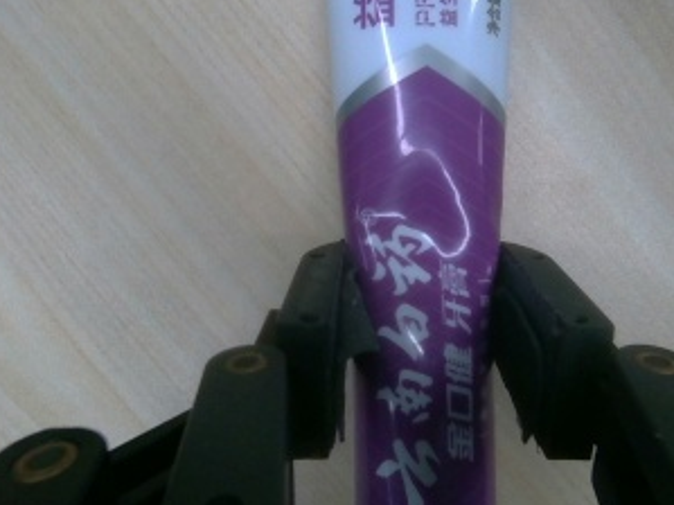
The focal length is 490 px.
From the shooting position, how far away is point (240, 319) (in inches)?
4.89

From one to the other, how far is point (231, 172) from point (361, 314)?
0.057 meters

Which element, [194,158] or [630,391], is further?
[194,158]

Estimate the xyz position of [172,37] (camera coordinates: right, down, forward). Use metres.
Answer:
(-0.039, -0.051, 0.118)

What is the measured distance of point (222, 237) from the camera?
4.82 inches

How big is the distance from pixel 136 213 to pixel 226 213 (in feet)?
0.073

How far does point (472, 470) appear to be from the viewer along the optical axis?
8.3 cm

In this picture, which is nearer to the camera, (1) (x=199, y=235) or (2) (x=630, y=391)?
(2) (x=630, y=391)

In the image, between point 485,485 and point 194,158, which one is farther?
point 194,158

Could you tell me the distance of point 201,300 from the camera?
0.125 meters

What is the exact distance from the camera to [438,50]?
3.10 inches

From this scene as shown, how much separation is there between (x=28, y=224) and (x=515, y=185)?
0.392ft

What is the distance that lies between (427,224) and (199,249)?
65mm

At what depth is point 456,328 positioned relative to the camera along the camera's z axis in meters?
0.082

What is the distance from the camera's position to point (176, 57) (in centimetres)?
11.9

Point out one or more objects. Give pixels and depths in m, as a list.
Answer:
- tube (422,145): 0.080 m

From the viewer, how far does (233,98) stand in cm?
11.9

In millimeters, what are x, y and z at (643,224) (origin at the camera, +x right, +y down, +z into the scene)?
(74, -7, 113)
